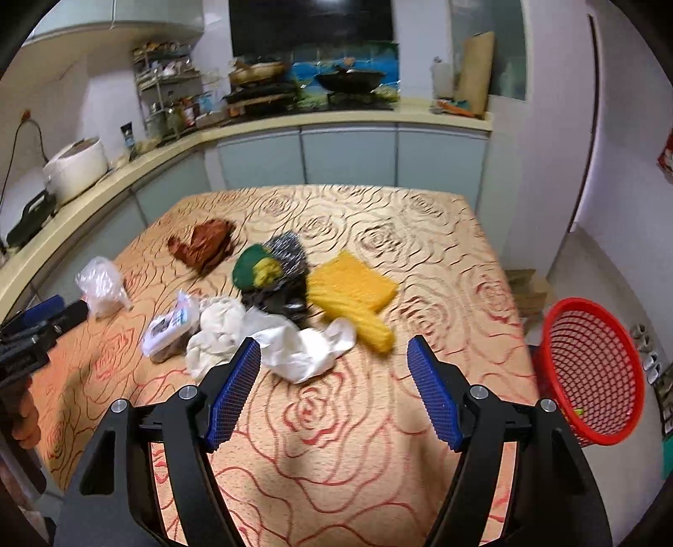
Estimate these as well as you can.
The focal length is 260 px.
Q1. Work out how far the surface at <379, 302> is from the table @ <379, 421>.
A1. Just about 11.2 cm.

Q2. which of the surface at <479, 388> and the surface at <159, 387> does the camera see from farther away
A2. Looks like the surface at <159, 387>.

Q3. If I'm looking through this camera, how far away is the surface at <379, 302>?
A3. 24.5 cm.

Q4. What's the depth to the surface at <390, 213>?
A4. 40.4 cm.

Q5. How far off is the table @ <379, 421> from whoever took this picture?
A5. Looks like 17.0 cm.

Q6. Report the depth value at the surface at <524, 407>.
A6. 6.6 cm.

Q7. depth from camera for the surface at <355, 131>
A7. The camera is 86.5 cm from the surface at <355, 131>.

